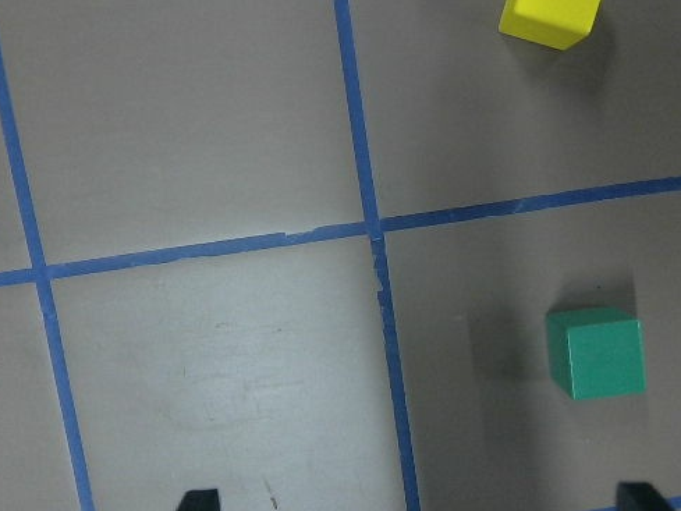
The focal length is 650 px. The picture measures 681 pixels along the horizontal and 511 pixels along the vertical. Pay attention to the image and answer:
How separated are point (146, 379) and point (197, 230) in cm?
12.1

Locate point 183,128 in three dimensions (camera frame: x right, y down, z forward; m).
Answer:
(-0.111, -0.089, 0.467)

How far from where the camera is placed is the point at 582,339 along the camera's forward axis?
1.406 feet

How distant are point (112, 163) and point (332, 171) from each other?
0.16 meters

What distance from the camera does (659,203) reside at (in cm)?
45.7

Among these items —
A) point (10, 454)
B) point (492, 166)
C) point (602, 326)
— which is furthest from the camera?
point (10, 454)

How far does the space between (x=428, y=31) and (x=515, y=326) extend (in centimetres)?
22.1

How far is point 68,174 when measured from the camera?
476 millimetres

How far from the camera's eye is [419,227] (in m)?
0.47

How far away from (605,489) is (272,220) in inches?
12.97

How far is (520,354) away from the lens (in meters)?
0.48

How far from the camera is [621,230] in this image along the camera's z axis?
46.2 centimetres

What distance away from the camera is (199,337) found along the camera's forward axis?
1.607 feet

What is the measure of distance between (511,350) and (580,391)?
64 mm

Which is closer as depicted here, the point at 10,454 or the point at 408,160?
the point at 408,160

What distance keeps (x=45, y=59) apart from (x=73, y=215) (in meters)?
0.11

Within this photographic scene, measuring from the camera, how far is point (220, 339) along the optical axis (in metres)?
0.49

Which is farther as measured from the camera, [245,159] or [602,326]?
[245,159]

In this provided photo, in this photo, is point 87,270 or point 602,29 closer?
point 602,29

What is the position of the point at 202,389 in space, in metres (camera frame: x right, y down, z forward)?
(-0.104, 0.101, 0.496)

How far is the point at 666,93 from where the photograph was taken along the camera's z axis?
1.455ft

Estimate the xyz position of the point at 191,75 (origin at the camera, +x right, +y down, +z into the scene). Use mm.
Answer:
(-104, -125, 462)

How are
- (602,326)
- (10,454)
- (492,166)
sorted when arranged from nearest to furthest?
(602,326) → (492,166) → (10,454)
